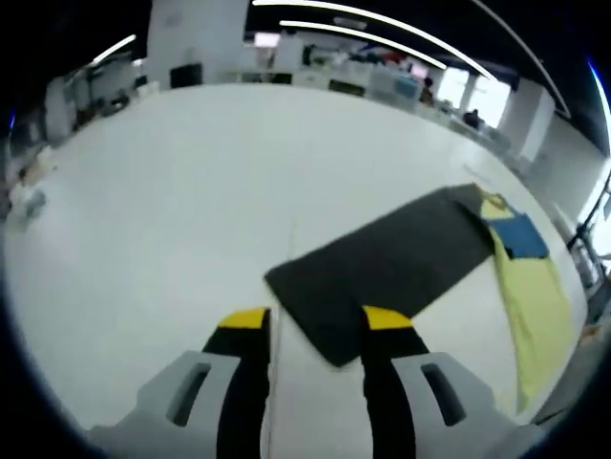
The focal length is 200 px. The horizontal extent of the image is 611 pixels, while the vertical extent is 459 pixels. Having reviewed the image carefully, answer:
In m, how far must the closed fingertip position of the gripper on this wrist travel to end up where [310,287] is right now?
0.021

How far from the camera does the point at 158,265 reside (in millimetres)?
130

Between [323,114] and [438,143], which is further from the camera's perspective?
[438,143]

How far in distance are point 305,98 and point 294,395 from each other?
2.425 ft

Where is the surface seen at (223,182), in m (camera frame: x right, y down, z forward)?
(-0.103, -0.048, 0.216)

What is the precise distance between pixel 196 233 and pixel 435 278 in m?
0.227

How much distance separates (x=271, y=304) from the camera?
131 mm

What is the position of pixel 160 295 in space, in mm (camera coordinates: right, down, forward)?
(-115, 54, 115)

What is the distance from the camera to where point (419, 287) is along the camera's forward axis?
15.7cm

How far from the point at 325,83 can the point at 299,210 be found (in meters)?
2.193

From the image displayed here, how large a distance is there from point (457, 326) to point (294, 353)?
0.472 feet

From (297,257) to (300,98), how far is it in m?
0.603

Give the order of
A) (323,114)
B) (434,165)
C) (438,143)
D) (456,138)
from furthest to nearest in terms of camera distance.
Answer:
(456,138) → (438,143) → (323,114) → (434,165)

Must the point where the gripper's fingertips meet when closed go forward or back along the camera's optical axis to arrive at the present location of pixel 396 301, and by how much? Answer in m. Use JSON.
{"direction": "forward", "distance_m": 0.020}

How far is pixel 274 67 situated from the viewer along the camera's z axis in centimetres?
169.3

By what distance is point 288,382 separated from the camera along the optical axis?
0.095 meters

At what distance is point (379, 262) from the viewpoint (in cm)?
17.0

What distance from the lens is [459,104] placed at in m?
4.139

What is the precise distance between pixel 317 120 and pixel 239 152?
231mm

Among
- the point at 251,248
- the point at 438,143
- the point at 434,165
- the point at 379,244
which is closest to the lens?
the point at 251,248

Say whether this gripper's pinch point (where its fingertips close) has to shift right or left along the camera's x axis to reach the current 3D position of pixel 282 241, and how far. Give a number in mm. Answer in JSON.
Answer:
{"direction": "left", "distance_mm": 23}

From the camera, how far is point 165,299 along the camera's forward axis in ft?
0.372

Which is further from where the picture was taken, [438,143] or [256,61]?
[256,61]

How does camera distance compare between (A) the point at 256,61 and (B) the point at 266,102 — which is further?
(A) the point at 256,61

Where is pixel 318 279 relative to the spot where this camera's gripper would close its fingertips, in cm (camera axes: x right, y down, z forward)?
(0.7, -0.8, 2.6)

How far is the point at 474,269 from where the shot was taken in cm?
18.1

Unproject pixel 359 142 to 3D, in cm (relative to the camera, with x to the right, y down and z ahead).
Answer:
(9.0, -15.8, 36.3)
